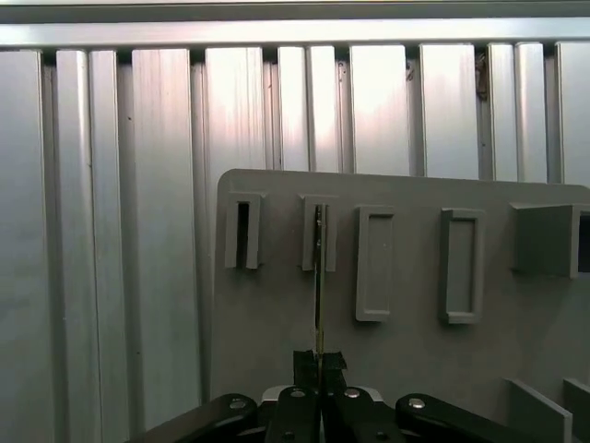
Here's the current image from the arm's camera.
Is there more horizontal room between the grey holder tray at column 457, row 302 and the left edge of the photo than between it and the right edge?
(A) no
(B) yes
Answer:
B
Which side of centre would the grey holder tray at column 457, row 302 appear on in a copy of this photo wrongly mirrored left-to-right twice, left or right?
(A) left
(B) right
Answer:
B
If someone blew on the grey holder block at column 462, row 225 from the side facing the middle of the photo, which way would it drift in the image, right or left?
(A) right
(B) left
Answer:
A
